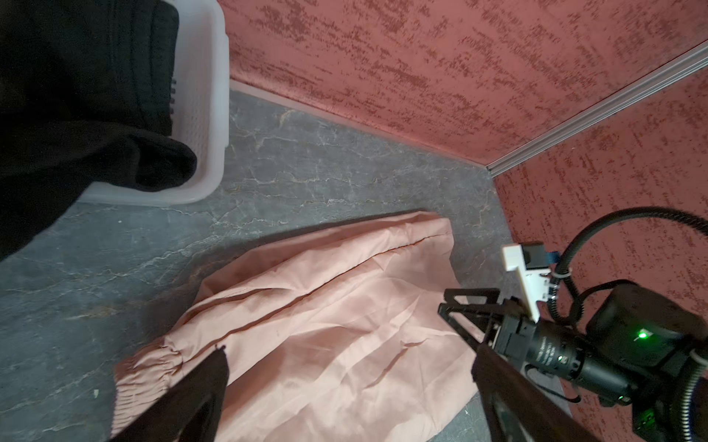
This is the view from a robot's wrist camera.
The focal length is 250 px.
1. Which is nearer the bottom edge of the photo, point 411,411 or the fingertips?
Point 411,411 is nearer the bottom of the photo than the fingertips.
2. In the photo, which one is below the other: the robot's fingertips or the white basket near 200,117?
In the photo, the robot's fingertips are below the white basket near 200,117.
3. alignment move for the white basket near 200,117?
Aiming the tool tip at the white basket near 200,117 without moving forward requires 16.1 cm left and 5.9 cm up.
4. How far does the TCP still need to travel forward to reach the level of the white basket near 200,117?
The white basket near 200,117 lies ahead of the gripper tips, along the gripper axis, by 22.9 cm.
